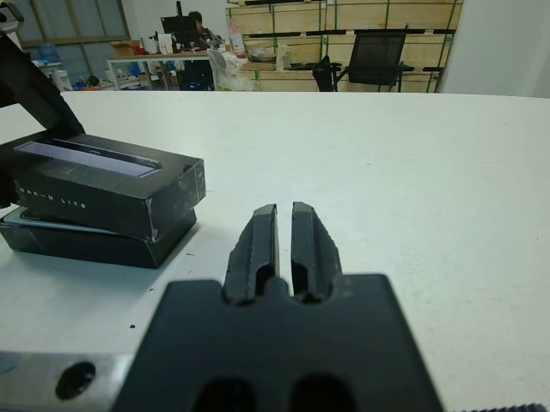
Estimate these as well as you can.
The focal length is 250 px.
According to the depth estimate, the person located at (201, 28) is two hundred ninety-one centimetres from the camera.
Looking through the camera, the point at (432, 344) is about ten centimetres away.
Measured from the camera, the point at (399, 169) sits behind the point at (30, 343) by thirteen centimetres.
